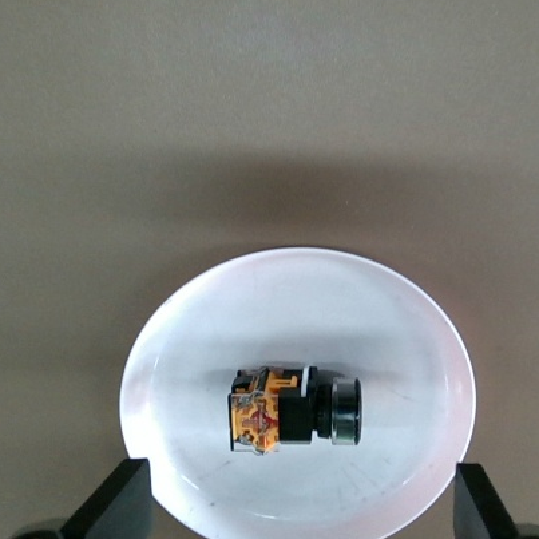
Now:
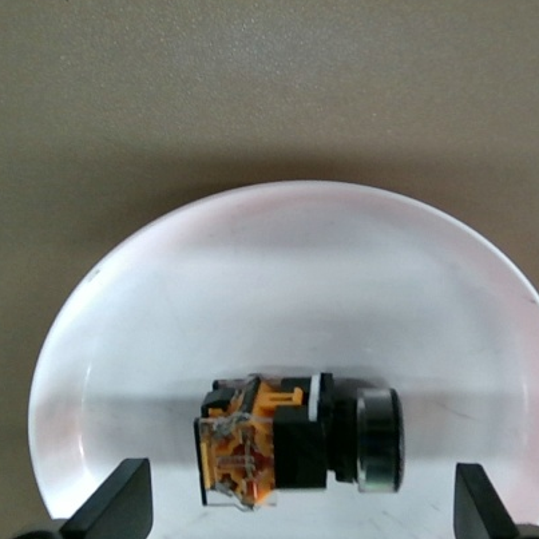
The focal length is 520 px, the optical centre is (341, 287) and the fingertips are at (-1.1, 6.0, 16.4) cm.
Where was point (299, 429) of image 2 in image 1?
[294, 402]
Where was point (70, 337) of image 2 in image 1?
[147, 341]
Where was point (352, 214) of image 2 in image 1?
[332, 266]
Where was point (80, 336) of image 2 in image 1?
[153, 340]
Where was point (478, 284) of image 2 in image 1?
[414, 310]
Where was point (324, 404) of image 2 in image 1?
[311, 386]
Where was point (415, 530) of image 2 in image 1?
[373, 477]
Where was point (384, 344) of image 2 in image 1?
[352, 347]
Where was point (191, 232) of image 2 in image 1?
[228, 276]
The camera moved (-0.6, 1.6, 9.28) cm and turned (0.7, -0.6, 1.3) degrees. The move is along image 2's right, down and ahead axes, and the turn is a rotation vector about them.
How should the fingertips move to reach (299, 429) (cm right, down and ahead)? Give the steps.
In image 1: (294, 402)
Lens distortion: small
Corrected for the turn = (294, 402) rotated by (-0.7, 0.6, -1.3) degrees = (302, 410)
Disparity in y = 410 - 429 = -19 px
Pixels from centre = 410 - 287 = 123 px
Depth = (focal length * move down - pixels from centre * move ahead) / disparity = (520 * 1.6 - 123 * 9.28) / (-19) = (832 - 1141.44) / (-19) = -309.44 / (-19) = 16.3 cm
Right of the camera = (x - centre x) * depth / focal length = (299 - 341) * 16.3 / 520 = -1.3 cm
Down from the camera = (y - centre y) * depth / focal length = (429 - 287) * 16.3 / 520 = 4.5 cm
Offset = (right, down, depth) - fingertips = (-1.3, 4.5, 16.3) - (-1.1, 6.0, 16.4) = (-0.2, -1.5, -0.1) cm
Would closing now pinch that exact spot? maybe
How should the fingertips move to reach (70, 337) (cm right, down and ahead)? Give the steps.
In image 1: (147, 341)
Lens distortion: small
Corrected for the turn = (147, 341) rotated by (-0.7, 0.6, -1.3) degrees = (154, 352)
Disparity in x = 154 - 70 = 84 px
Pixels from centre = 154 - 341 = -187 px
Depth = (focal length * move right - pixels from centre * move ahead) / disparity = (520 * (-0.6) - (-187) * 9.28) / 84 = (-312 - (-1735.36)) / 84 = 1423.36 / 84 = 16.9 cm
Right of the camera ≈ -8.9 cm
Down from the camera ≈ 1.7 cm
Offset = (right, down, depth) - fingertips = (-8.9, 1.7, 16.9) - (-1.1, 6.0, 16.4) = (-7.8, -4.3, 0.5) cm
Would closing now pinch that exact spot? no
